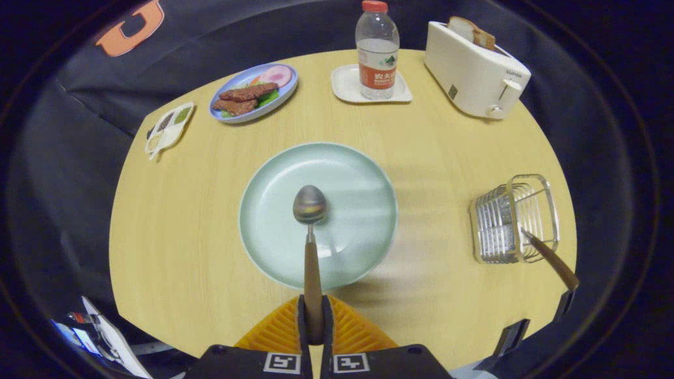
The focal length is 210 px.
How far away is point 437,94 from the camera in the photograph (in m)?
0.35

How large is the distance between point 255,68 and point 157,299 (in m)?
0.63

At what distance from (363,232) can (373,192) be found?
0.06 metres

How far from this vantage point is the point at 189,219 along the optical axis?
291 millimetres

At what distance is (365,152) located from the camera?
0.30 metres

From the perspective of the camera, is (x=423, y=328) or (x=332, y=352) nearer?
(x=332, y=352)

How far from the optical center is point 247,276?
0.25 meters

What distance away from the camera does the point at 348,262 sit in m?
0.23

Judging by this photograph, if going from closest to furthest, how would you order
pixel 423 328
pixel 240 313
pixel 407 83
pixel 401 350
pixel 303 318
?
1. pixel 401 350
2. pixel 303 318
3. pixel 423 328
4. pixel 240 313
5. pixel 407 83

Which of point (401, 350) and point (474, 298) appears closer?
point (401, 350)

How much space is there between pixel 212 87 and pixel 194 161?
0.31m

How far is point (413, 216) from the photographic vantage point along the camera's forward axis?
256 mm

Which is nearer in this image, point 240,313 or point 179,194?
point 240,313

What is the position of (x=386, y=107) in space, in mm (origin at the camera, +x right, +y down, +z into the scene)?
(91, -169, 342)

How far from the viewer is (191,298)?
0.23m

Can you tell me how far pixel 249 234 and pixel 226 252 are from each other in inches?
2.49

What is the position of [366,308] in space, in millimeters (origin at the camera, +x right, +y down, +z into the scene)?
(40, 164, 212)

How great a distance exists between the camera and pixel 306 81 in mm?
404

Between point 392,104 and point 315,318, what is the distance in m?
0.38

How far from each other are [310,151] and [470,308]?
34.0cm

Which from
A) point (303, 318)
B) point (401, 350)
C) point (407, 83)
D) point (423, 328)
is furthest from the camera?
point (407, 83)

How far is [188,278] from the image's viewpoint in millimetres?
248

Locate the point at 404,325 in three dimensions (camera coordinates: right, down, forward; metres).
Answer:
(0.091, 0.189, 0.195)
